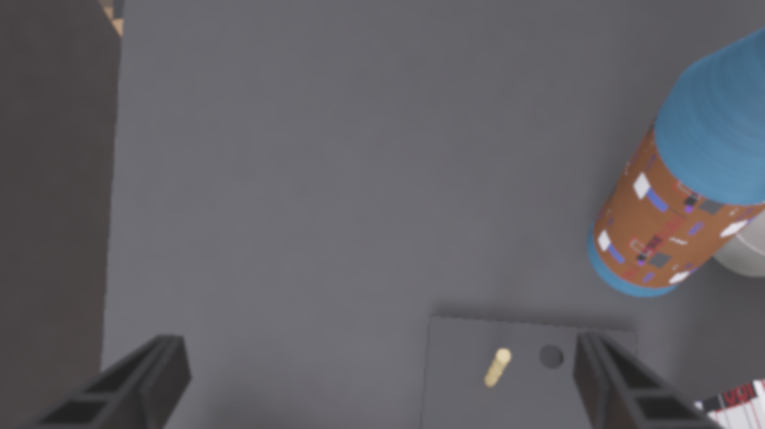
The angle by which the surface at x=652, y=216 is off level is 90°.
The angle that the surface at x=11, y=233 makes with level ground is 90°.
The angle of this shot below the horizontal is 63°.
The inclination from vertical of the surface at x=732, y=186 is 0°.
